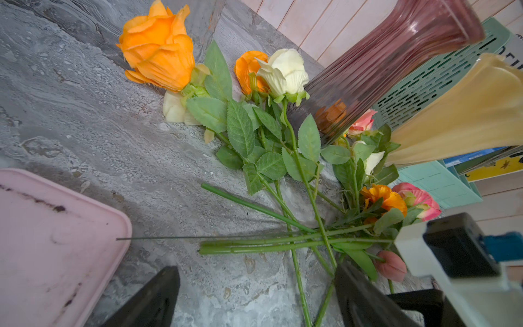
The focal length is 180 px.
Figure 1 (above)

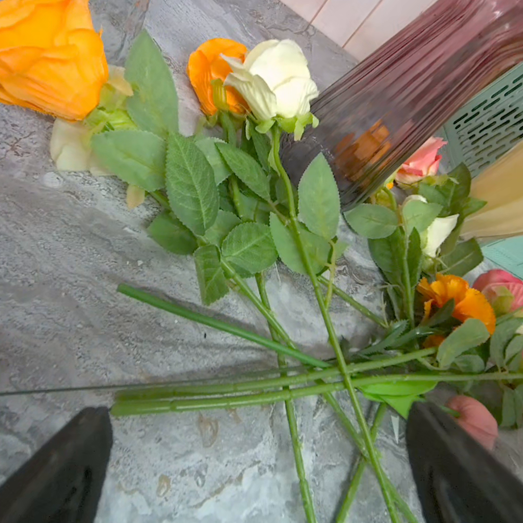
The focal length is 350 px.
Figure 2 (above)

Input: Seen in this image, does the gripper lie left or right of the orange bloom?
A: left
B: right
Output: B
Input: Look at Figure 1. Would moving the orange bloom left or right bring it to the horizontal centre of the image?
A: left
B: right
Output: B
